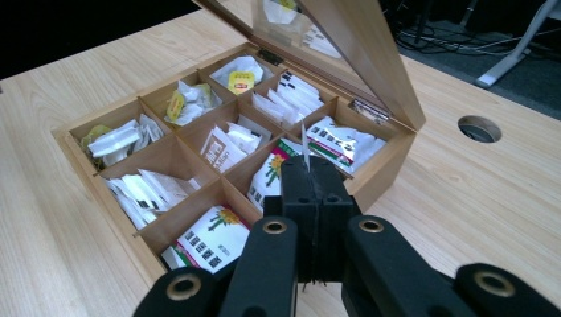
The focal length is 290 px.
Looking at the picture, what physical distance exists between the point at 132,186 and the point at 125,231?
4.7 centimetres

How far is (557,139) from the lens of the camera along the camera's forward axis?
1.115ft

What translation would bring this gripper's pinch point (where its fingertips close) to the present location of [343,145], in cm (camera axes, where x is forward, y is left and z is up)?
(13.1, -4.5, 1.7)

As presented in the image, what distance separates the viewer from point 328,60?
27.3cm

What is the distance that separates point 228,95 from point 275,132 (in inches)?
2.75

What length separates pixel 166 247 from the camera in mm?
215

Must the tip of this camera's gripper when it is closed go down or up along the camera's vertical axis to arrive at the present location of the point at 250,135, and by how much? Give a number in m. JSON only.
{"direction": "up", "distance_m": 0.028}

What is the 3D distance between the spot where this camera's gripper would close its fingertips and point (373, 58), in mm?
58

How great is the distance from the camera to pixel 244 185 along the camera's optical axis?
24.3cm

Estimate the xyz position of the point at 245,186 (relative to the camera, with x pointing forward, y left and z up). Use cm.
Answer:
(24.4, 2.9, -2.4)

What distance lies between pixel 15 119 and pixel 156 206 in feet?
1.05

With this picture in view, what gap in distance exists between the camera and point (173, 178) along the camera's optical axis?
0.27 metres

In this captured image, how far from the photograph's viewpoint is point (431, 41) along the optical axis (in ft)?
5.68

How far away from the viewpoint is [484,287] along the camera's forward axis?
1.92 inches

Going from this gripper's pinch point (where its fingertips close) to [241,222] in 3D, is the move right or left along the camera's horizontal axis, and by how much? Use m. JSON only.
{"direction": "left", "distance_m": 0.038}

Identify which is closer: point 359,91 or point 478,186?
point 359,91

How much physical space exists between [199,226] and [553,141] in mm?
409

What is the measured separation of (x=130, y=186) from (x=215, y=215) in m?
0.07

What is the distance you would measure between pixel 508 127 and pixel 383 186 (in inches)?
8.41

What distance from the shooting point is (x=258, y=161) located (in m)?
0.24

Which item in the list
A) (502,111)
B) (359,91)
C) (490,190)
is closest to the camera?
(359,91)

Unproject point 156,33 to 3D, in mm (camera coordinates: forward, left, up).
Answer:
(526, 227, 230)

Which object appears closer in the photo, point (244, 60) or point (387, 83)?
point (387, 83)

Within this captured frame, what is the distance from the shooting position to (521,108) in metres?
0.38

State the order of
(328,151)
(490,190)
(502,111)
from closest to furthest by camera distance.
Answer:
(328,151), (490,190), (502,111)

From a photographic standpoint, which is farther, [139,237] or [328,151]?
[328,151]

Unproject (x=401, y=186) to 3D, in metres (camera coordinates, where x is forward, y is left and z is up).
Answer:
(0.300, -0.127, -0.030)
